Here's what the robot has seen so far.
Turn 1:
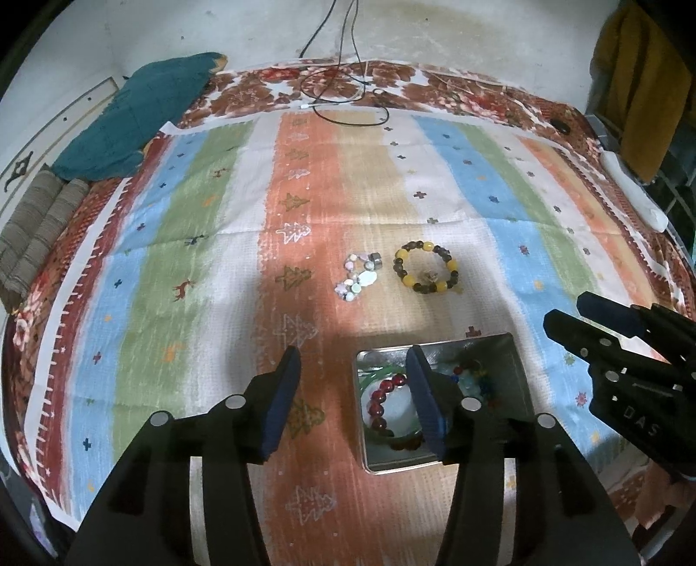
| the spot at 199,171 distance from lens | 16.1 inches |
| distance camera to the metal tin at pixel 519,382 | 7.3 inches |
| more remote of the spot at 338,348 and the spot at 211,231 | The spot at 211,231 |
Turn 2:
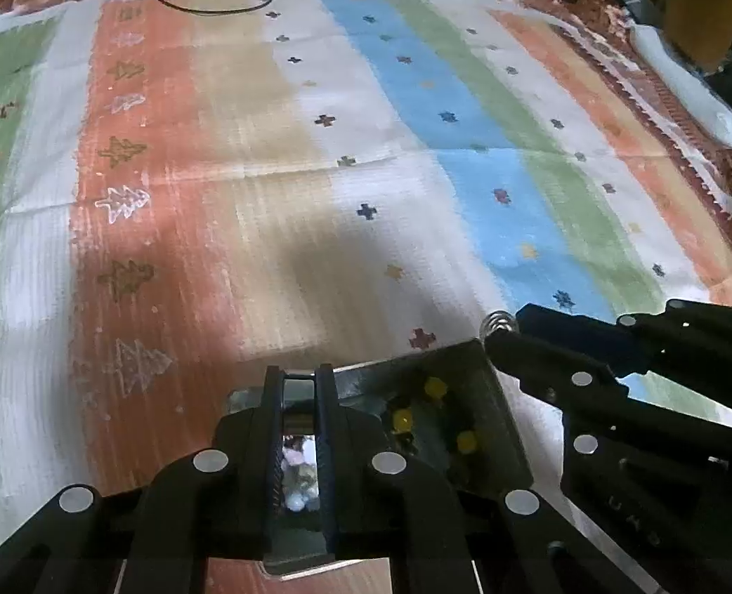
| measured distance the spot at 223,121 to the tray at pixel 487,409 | 12.7 inches |
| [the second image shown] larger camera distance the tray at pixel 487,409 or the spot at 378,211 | The spot at 378,211 |
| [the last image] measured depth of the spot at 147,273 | 10.5 inches |
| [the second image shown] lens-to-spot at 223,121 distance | 14.1 inches |
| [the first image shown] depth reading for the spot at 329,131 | 19.1 inches |
